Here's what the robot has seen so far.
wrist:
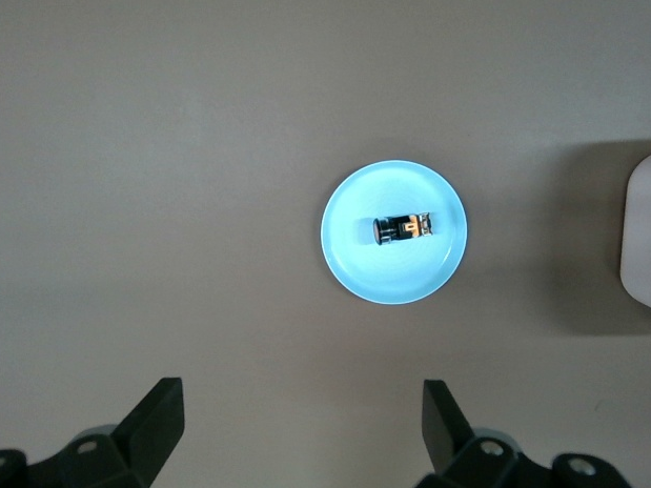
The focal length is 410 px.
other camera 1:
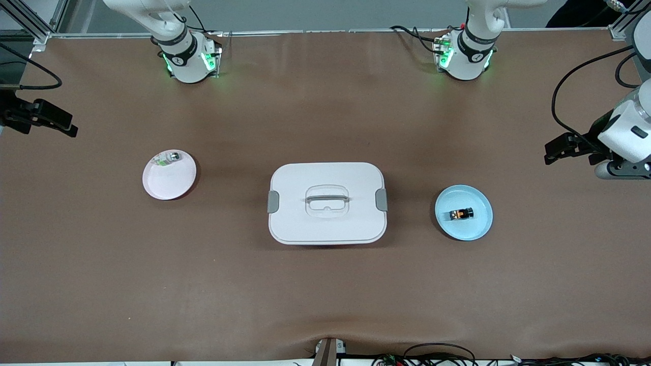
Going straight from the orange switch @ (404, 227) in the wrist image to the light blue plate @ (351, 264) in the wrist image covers 91 millimetres.
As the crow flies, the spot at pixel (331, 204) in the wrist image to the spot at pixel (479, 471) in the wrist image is 444 millimetres.
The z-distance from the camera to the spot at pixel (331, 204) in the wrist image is 526 millimetres.
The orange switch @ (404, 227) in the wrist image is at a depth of 498 millimetres.
